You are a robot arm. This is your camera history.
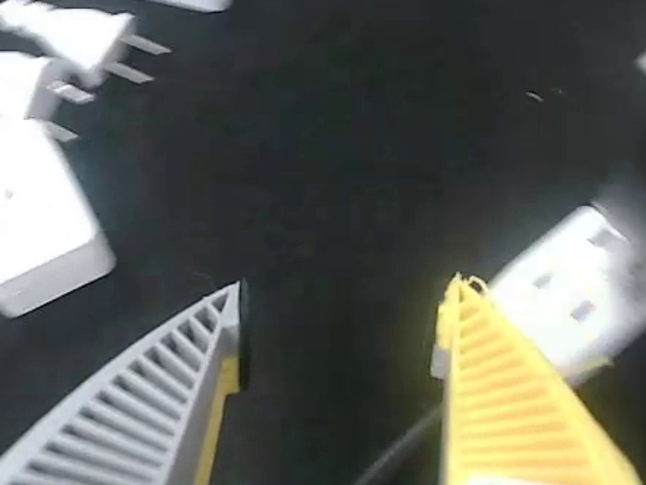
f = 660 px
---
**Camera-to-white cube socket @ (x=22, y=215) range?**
16.8 centimeters or so.

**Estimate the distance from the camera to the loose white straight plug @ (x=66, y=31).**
Estimated at 20.5 centimeters.

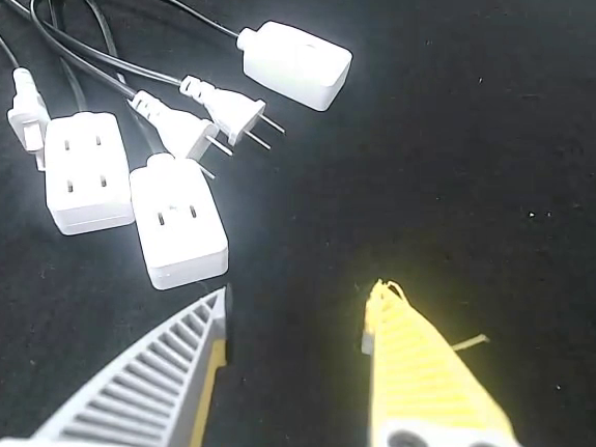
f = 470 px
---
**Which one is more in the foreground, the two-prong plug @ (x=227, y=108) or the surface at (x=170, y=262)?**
The surface at (x=170, y=262) is closest.

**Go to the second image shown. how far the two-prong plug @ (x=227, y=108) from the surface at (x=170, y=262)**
Around 8.4 centimeters, point to point.

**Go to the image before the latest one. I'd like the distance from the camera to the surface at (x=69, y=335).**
17.4 centimeters.

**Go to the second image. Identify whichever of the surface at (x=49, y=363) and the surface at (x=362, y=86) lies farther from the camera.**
I think the surface at (x=362, y=86).

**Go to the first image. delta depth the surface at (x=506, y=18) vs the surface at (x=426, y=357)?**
That's about 5.6 centimeters.

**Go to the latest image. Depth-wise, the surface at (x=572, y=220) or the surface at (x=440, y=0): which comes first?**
the surface at (x=572, y=220)

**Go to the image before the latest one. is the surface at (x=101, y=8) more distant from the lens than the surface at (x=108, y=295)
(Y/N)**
Y.

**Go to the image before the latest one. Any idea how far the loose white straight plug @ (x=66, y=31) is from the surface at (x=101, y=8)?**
Best guess: 2.5 centimeters.

